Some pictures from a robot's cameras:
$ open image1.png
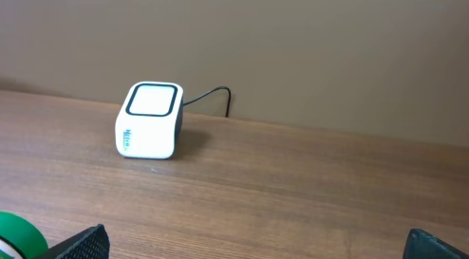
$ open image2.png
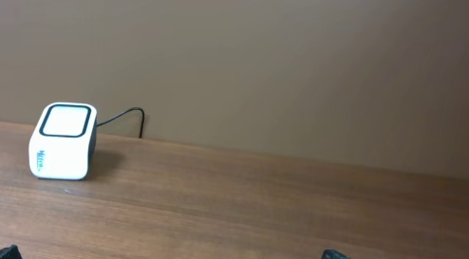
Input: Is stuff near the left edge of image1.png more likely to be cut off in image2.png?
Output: yes
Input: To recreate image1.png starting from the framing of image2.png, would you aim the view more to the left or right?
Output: left
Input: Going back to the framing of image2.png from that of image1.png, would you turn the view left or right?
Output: right
